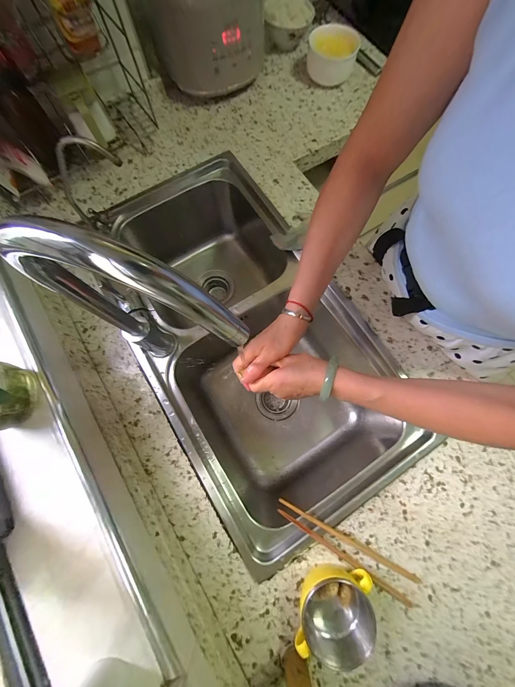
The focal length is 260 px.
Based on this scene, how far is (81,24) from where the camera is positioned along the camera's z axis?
399 mm

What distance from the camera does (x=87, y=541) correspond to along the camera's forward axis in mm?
317

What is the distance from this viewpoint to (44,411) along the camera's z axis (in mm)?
353

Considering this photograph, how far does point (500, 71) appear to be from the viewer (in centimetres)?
16.6

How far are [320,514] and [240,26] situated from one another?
0.96 m

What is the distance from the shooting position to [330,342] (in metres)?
0.62

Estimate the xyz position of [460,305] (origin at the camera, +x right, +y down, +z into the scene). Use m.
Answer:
(0.255, -0.048, 0.324)

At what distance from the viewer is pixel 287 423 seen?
0.65 metres

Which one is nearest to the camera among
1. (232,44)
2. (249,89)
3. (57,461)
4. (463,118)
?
(463,118)

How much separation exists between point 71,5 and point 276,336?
55.1 centimetres

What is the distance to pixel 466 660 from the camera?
0.37m

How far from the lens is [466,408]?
10.95 inches

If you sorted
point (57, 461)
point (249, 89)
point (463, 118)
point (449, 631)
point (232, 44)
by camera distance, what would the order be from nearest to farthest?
point (463, 118) < point (57, 461) < point (449, 631) < point (232, 44) < point (249, 89)

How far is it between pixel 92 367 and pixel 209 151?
1.820 ft

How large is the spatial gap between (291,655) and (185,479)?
0.28 metres

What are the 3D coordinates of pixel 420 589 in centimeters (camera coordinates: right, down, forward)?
(24.7, 37.2, 38.9)

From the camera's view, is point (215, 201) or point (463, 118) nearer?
point (463, 118)

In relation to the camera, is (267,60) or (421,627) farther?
(267,60)

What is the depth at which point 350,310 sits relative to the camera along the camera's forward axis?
504mm

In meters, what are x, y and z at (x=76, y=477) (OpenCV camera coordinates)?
(-0.235, 0.175, 0.334)

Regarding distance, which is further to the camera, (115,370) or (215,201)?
(215,201)

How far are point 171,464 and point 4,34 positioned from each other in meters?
0.68

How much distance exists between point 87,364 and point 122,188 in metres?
0.41
